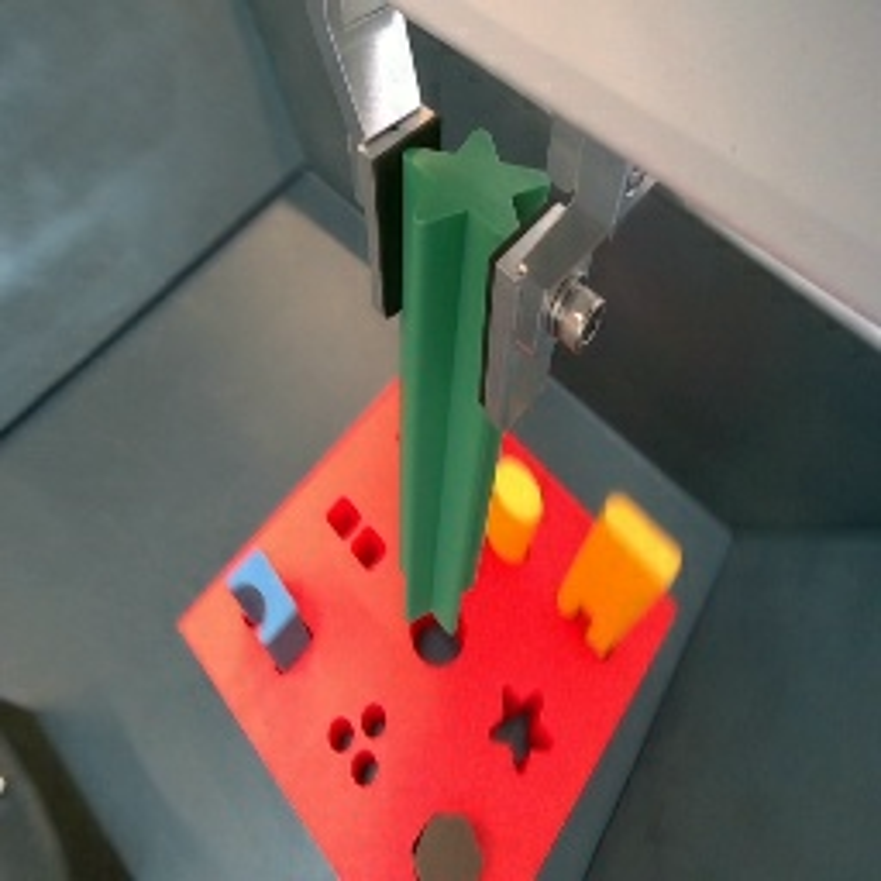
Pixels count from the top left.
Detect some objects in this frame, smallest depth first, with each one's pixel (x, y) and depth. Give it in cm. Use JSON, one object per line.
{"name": "orange block", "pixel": [628, 559], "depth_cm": 26.5}
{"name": "blue block", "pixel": [256, 586], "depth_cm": 29.7}
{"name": "red board with holes", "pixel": [366, 738], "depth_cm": 31.6}
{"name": "orange block", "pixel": [514, 507], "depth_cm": 32.1}

